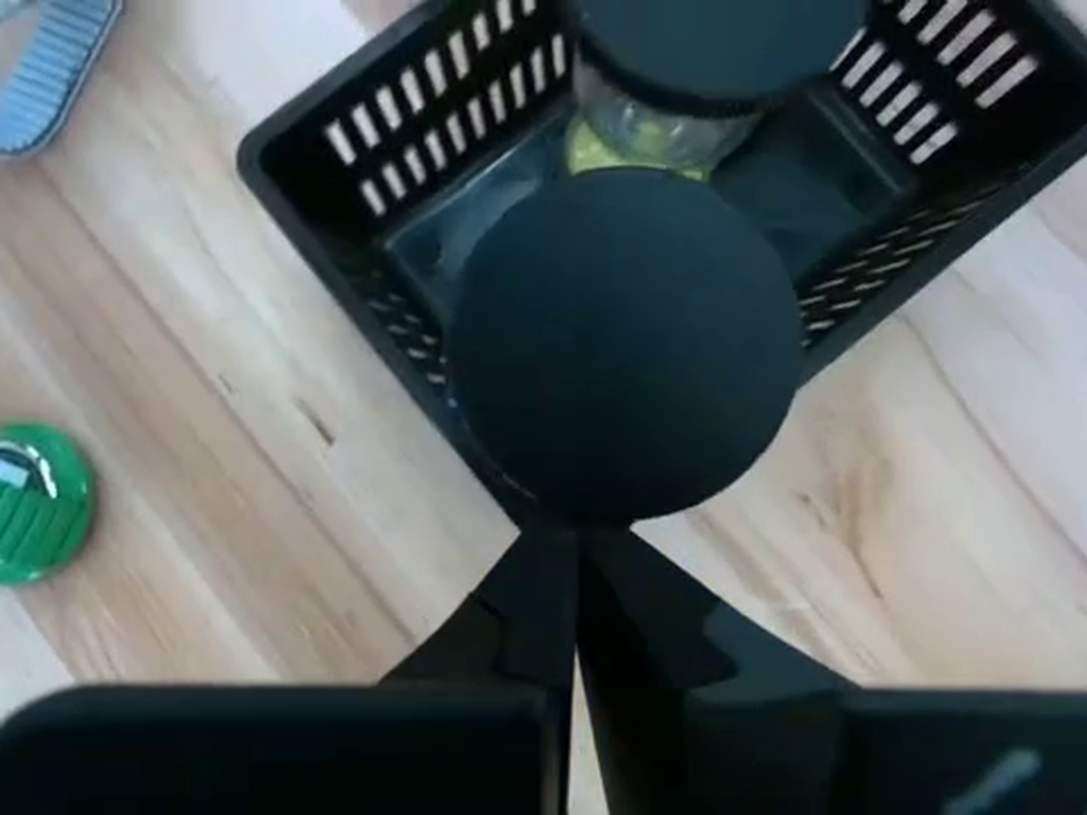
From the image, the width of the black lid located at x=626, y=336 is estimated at four centimetres.
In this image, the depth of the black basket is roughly seventeen centimetres.
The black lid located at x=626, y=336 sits nine centimetres from the camera.
